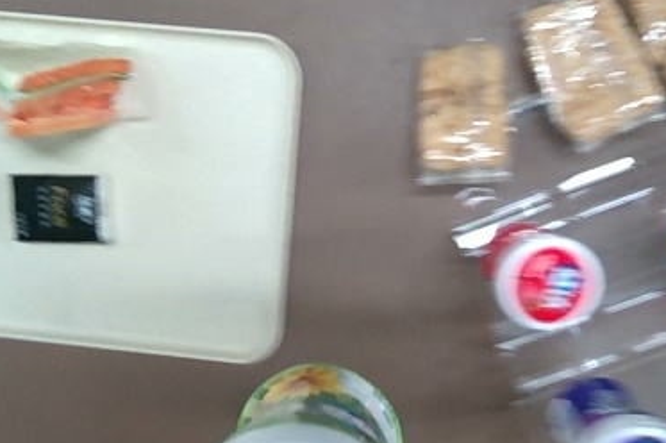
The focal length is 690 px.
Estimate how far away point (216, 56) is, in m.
0.54
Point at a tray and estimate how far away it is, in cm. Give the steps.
Location: (188, 277)
Endpoints: (42, 340), (70, 18)
Size in the image = √((70 − 42)² + (340 − 18)²) = 323 px
Real size ≈ 26.7 cm
Depth = focal length × real size ÷ size in the image = 690 × 26.7 ÷ 323 = 57.0 cm
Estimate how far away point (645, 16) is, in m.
0.49
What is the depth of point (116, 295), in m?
0.58
